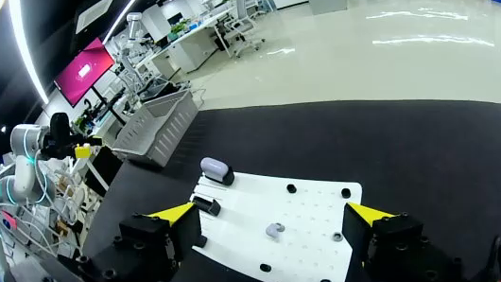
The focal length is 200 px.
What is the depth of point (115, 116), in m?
1.34
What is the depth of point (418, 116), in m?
0.29
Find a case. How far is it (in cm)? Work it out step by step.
Position in the image: (216, 170)
Edge pixels: (200, 164), (234, 178)
Size in pixels = √((234 − 200)² + (178 − 164)²) = 37 px
True size ≈ 6.1 cm
Distance from the camera = focal length × true size / size in pixels = 200 × 6.1 / 37 = 33.0 cm
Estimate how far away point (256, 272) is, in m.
0.22
